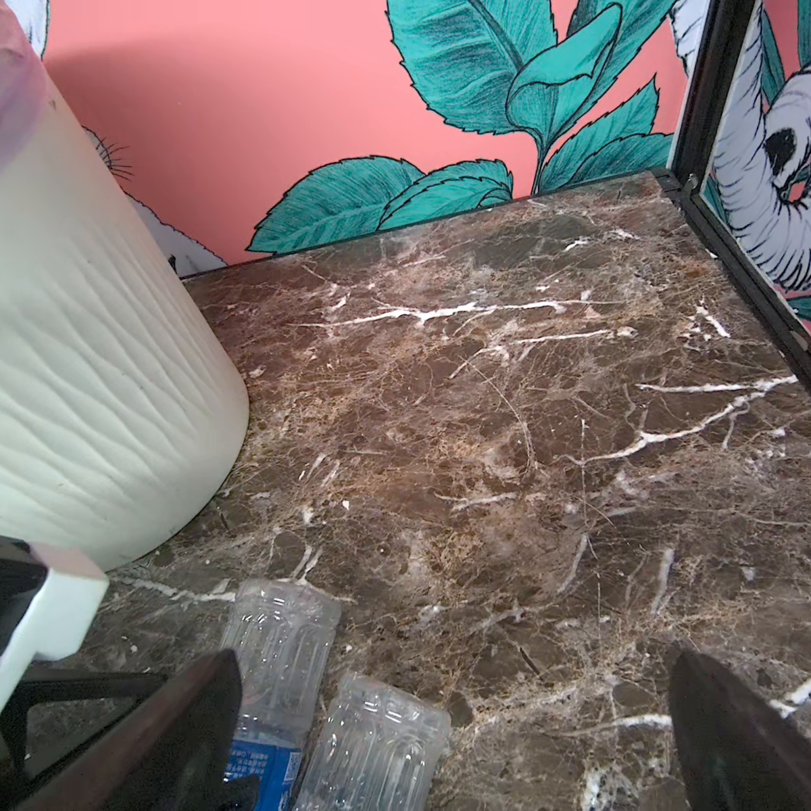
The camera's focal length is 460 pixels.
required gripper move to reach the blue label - left: 3.4in, then down: 6.1in, then forward: 2.7in
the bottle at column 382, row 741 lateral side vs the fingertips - left
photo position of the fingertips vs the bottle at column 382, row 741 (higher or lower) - higher
